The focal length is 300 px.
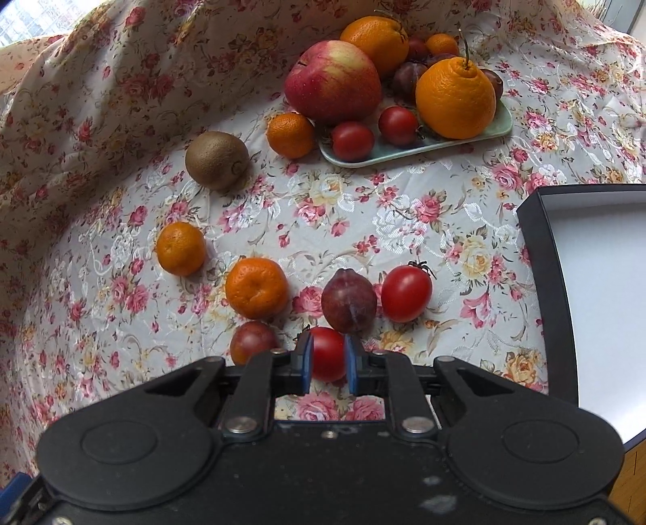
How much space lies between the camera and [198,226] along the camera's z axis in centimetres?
24.7

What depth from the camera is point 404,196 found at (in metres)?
0.226

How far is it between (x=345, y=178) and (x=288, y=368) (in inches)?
7.06

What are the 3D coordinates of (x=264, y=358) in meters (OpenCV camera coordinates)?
(-0.022, 0.030, 0.092)

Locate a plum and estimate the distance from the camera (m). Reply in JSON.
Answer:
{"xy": [349, 300], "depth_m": 0.180}

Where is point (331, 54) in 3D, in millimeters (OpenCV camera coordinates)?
(0, -156, 184)

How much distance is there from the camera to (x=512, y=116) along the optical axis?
23.5 centimetres

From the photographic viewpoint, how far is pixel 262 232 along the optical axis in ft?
0.771

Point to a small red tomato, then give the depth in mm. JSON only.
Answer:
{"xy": [328, 352], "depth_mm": 178}

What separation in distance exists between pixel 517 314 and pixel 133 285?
1.076 ft

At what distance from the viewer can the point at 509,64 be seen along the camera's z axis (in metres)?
0.260

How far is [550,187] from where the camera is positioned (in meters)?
0.166

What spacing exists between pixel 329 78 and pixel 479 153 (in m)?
0.143

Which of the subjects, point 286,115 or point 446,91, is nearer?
point 446,91

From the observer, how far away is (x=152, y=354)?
21.9cm

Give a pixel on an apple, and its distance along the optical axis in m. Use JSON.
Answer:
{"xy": [333, 83], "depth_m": 0.191}

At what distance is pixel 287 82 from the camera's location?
21.1 cm

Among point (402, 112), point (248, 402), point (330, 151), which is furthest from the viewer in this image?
point (330, 151)

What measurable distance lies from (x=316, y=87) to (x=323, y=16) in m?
0.115

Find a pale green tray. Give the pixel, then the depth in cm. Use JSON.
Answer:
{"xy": [408, 150], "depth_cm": 23.6}

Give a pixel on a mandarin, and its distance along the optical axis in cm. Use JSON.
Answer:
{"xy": [291, 135], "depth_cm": 22.2}

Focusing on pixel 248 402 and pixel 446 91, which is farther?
pixel 446 91
